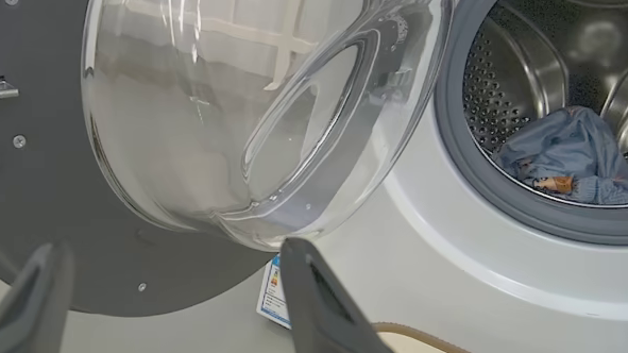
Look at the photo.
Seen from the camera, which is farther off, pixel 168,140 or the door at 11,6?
Pixel 168,140 is more distant.
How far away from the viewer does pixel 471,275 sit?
Close to 25.2 inches.
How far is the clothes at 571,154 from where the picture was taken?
That's 27.3 inches.
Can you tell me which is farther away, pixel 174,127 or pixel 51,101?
That's pixel 174,127.
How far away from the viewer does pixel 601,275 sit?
23.9 inches.
